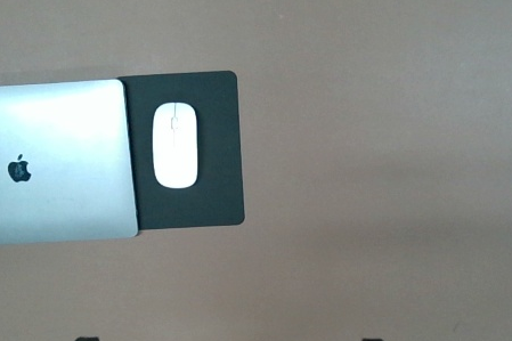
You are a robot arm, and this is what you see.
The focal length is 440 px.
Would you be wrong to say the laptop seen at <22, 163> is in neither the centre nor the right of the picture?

No

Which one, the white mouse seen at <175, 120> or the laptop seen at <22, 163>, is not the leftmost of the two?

The white mouse

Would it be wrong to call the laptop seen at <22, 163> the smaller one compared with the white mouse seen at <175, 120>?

Yes

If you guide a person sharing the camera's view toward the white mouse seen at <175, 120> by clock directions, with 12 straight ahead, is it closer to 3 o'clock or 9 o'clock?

9 o'clock

